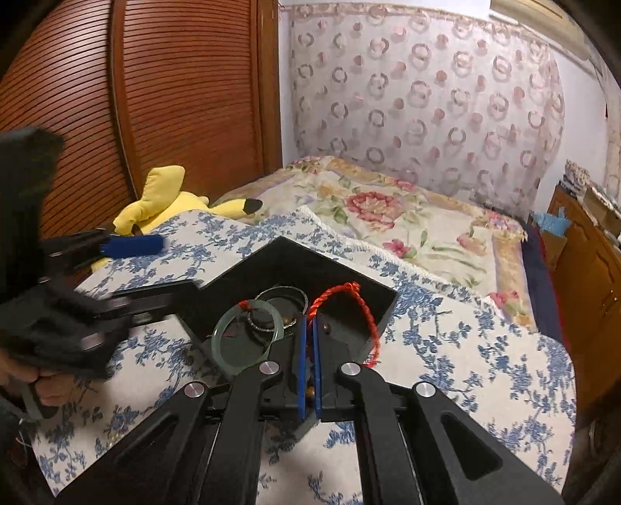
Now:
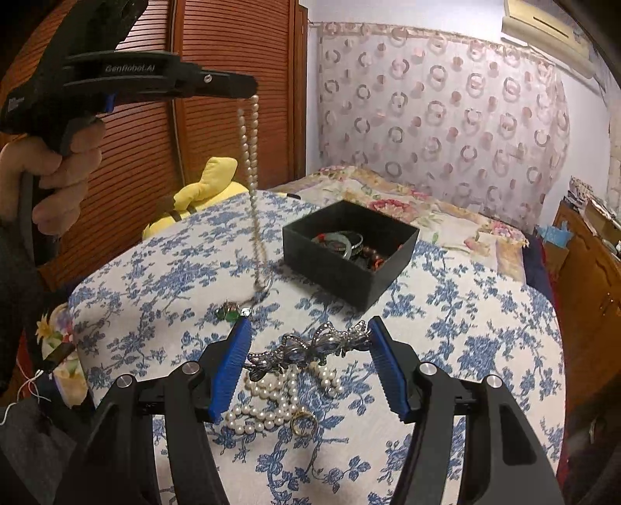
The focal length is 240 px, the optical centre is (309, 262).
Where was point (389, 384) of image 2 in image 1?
on the gripper
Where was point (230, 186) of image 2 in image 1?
[179, 198]
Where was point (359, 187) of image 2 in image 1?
[336, 179]
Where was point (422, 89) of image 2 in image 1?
[404, 69]
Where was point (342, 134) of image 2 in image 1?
[319, 121]
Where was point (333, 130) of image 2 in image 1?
[308, 118]
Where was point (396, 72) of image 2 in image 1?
[374, 53]
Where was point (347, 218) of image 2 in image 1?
[286, 266]
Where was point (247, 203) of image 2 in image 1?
[177, 232]
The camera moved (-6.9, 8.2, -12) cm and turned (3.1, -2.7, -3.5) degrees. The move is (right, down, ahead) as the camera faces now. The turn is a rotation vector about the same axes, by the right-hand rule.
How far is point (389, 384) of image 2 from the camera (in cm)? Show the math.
Match in image 1: it moves with the camera, so can't triangulate
Depth by eye ≈ 7.9 cm
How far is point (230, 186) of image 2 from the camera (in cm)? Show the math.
Match in image 1: (179, 198)
Lens distortion: too large to triangulate
Depth by eye ≈ 72.7 cm
